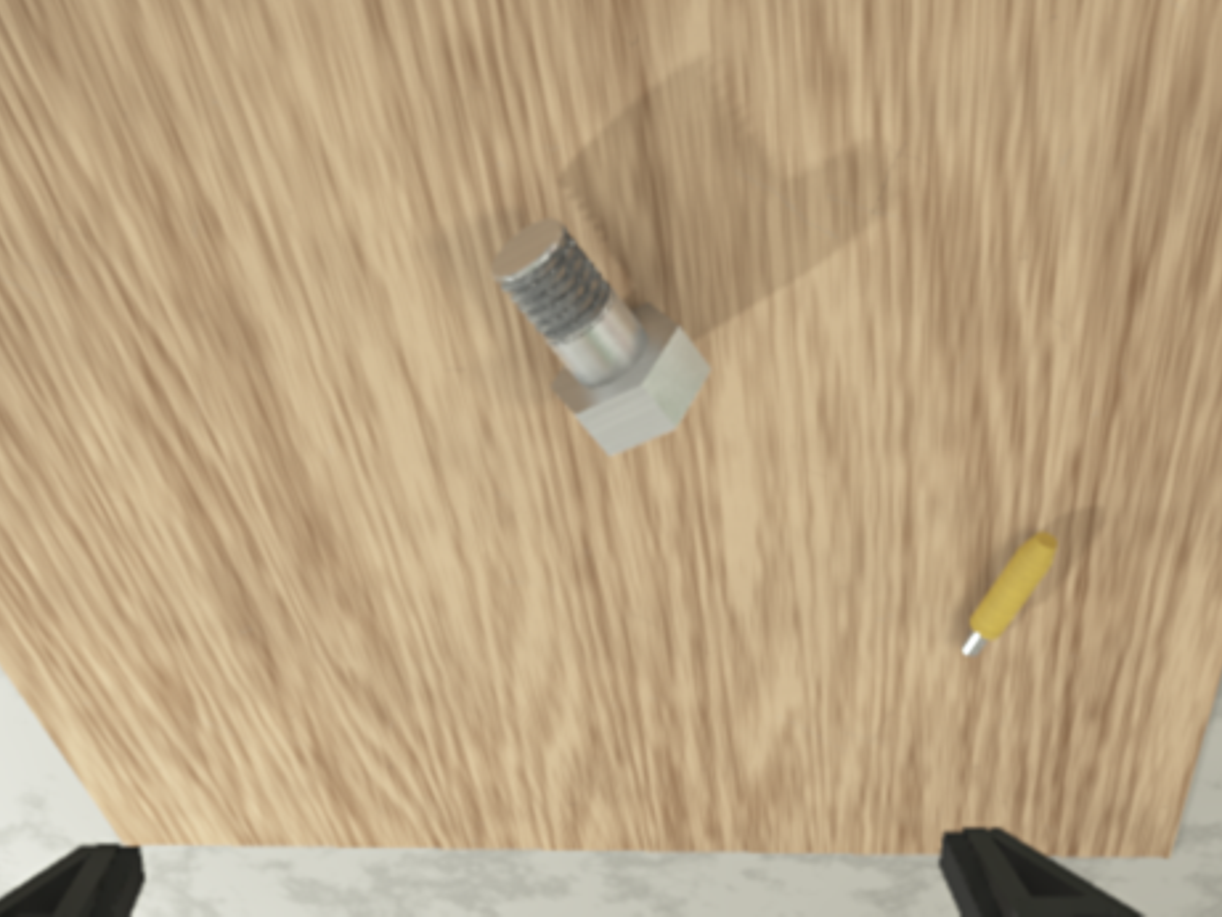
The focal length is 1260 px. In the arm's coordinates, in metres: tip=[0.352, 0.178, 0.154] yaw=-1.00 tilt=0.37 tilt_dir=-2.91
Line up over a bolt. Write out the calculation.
Bolt: at (600, 340)
Spot straight below the gripper: (635, 110)
Error right in the picture ≈ -0.005 m
Error up in the picture ≈ -0.043 m
Picture right, in the arm's axes = (cos(yaw), sin(yaw)) = (cos(-1.00), sin(-1.00)) = (0.540, -0.841)
Picture up, in the arm's axes = (-sin(yaw), cos(yaw)) = (0.841, 0.540)
Move = error right * picture right + error up * picture up = -0.005 * (0.540, -0.841) + (-0.043) * (0.841, 0.540) = (-0.039, -0.019) m
Goal = tip + move = (0.352, 0.178) + (-0.039, -0.019) = (0.313, 0.159) m
Distance to move = sqrt((-0.039)^2 + (-0.019)^2) = 0.043 m
Lined up to begin with (within 0.02 m)? 0.043 >= 0.02, so no
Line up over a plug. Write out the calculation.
Plug: at (1011, 592)
Spot straight below the gripper: (635, 110)
Error right in the picture ≈ 0.106 m
Error up in the picture ≈ -0.132 m
Picture right, in the arm's axes = (cos(yaw), sin(yaw)) = (cos(-1.00), sin(-1.00)) = (0.540, -0.841)
Picture up, in the arm's axes = (-sin(yaw), cos(yaw)) = (0.841, 0.540)
Move = error right * picture right + error up * picture up = 0.106 * (0.540, -0.841) + (-0.132) * (0.841, 0.540) = (-0.054, -0.160) m
Goal = tip + move = (0.352, 0.178) + (-0.054, -0.160) = (0.298, 0.018) m
Distance to move = sqrt((-0.054)^2 + (-0.160)^2) = 0.169 m
Lined up to begin with (within 0.02 m)? 0.169 >= 0.02, so no
